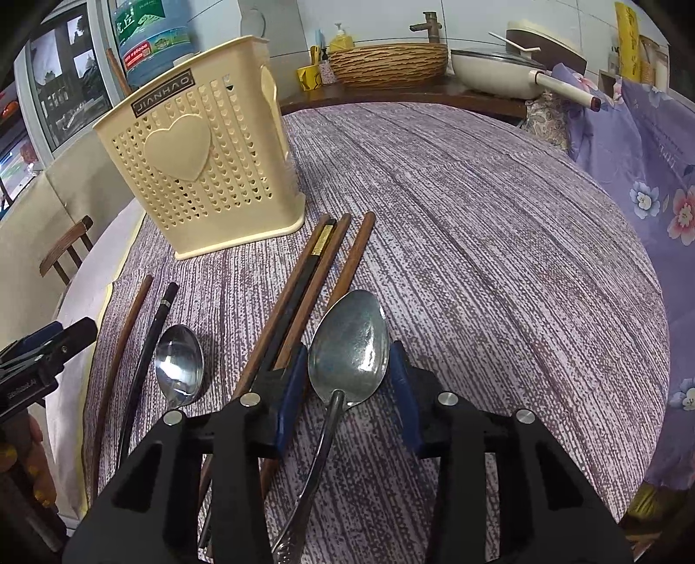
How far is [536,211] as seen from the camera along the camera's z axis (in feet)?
0.61

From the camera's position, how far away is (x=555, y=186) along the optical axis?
0.684ft

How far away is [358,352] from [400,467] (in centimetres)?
5.6

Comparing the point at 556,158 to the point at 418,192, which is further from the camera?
the point at 556,158

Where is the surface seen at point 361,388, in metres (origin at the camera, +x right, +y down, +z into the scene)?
(0.006, 0.048, 0.111)

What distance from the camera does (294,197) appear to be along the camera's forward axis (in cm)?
20.9

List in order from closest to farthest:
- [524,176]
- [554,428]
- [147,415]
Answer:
[554,428]
[147,415]
[524,176]

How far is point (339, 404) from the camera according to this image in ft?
0.36

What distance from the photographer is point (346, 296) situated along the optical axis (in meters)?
0.14

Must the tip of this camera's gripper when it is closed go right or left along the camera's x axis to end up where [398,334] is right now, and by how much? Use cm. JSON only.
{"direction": "right", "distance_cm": 2.6}

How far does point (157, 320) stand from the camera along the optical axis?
0.550ft

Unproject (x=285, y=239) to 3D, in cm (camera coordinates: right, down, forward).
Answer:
(-4.9, -3.3, 20.7)

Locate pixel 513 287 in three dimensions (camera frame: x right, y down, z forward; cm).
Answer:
(10.3, 0.4, 14.3)

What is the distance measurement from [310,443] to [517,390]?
0.10 m

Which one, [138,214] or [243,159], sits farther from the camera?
[138,214]

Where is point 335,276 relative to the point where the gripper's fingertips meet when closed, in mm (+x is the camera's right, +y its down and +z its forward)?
(-9, -40, 44)

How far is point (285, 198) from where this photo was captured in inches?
7.59

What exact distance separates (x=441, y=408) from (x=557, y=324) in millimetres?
109

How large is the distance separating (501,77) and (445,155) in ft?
1.52

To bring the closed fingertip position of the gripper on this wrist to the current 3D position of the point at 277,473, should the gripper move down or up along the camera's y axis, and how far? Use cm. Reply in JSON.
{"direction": "down", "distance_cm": 5.3}

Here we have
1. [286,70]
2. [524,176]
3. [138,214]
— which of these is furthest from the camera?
[286,70]

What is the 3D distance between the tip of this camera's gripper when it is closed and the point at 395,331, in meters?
0.03

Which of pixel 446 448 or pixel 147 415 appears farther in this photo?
pixel 147 415

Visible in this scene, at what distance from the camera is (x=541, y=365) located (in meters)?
0.11

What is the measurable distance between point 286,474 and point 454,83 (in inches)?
38.32

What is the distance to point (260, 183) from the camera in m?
0.18

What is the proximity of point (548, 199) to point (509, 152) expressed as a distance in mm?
111
